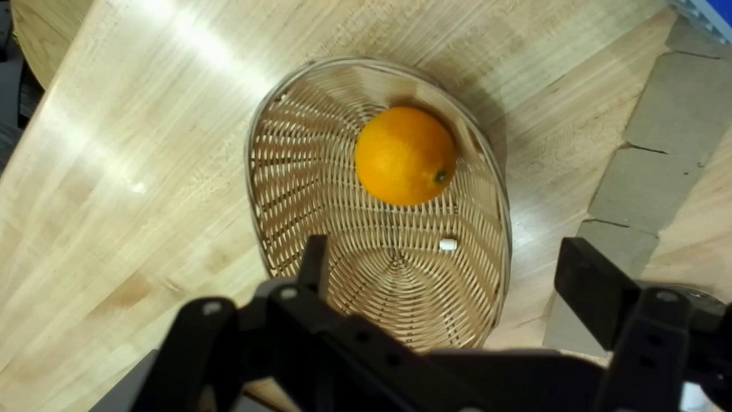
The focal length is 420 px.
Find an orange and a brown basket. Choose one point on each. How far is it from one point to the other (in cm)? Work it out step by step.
Orange: pixel (405, 155), depth ≈ 21.6 cm
Brown basket: pixel (394, 304), depth ≈ 32.0 cm
Offset across the image ≈ 10.1 cm
Depth offset = 32.0 - 21.6 = 10.4 cm
Total distance = √(offset across the image² + depth offset²) = √(10.1² + 10.4²) = 14.5 cm
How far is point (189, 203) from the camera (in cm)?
36.1
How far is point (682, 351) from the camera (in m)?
0.087
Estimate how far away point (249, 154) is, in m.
0.247
